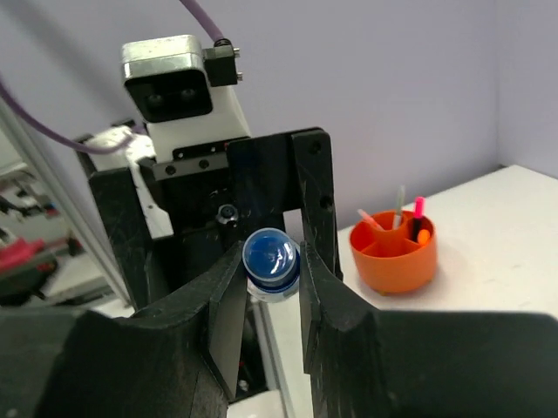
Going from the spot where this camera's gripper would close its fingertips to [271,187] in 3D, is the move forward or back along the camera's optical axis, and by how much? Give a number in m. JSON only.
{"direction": "forward", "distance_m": 0.062}

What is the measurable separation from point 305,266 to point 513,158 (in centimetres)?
94.6

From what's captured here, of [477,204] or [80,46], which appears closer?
[80,46]

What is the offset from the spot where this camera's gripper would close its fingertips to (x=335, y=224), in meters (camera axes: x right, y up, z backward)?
(0.033, 0.009, -0.045)

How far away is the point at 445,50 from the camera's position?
770 mm

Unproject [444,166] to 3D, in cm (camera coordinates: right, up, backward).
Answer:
(41.2, 10.4, -89.1)

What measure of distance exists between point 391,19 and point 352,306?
79.0 centimetres

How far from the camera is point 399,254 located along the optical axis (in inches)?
23.19

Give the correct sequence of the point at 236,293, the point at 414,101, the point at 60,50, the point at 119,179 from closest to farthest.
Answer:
the point at 236,293 < the point at 119,179 < the point at 60,50 < the point at 414,101

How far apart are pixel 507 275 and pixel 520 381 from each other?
648mm

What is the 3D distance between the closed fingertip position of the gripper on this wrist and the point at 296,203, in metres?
0.073

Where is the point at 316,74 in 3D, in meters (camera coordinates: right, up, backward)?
(0.064, 0.282, -0.727)

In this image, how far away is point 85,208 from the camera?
2.363 ft

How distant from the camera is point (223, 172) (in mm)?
218

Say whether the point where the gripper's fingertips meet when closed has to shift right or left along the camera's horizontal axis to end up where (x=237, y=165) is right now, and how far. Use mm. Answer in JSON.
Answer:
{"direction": "left", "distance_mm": 23}

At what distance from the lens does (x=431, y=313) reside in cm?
3.4

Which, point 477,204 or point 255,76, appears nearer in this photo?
point 255,76

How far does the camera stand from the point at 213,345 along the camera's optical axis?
77 mm

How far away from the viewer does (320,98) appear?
0.750 metres

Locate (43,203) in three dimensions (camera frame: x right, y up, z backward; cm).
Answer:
(-82.9, 1.1, -115.2)

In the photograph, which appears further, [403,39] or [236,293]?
[403,39]

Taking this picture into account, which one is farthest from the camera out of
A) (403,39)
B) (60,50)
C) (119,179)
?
(403,39)

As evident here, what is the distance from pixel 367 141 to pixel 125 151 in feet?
1.875

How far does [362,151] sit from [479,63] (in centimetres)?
34.5

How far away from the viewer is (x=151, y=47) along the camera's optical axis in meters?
0.172

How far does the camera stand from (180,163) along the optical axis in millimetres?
205
